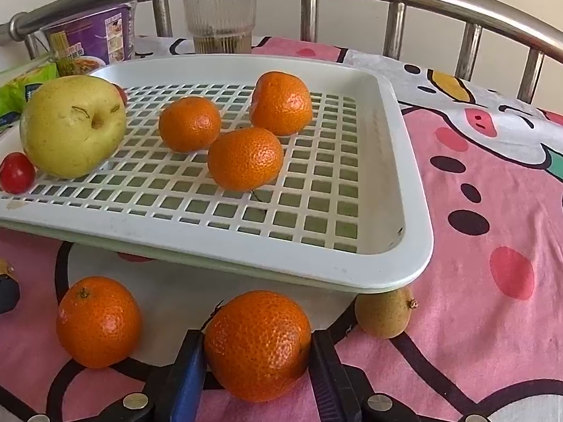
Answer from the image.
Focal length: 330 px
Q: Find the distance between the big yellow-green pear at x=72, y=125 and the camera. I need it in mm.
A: 159 millimeters
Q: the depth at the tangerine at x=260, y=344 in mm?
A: 102 millimeters
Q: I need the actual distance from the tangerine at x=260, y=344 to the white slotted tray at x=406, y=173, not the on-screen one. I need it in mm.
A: 114 millimeters
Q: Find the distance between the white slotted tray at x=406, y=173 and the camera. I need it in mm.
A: 153 millimeters
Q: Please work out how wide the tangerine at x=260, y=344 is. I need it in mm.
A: 38 millimeters
